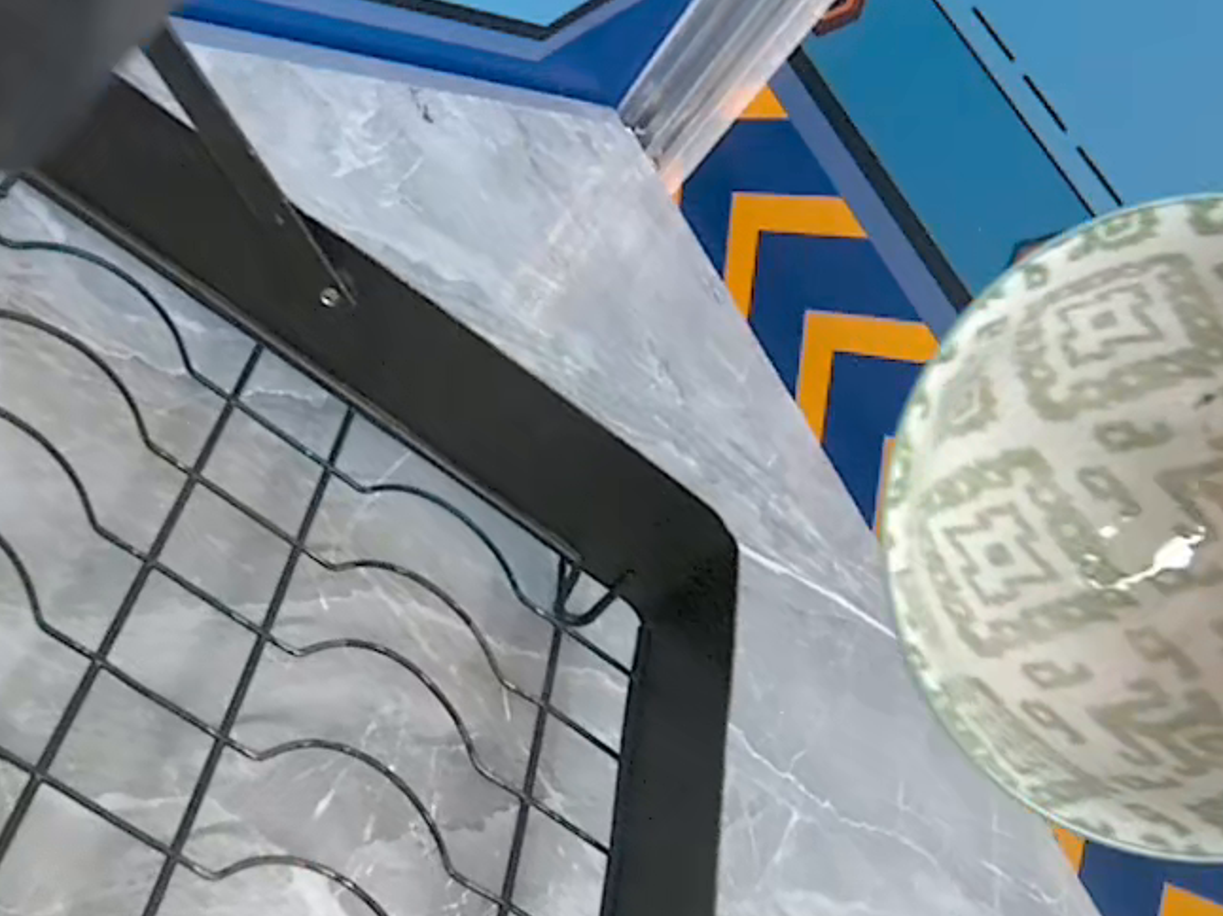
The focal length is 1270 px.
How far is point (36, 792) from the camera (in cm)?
31.9
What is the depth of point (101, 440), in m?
0.38
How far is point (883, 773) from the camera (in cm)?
53.0
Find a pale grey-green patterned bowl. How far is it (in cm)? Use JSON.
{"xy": [1210, 651], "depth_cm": 28.3}
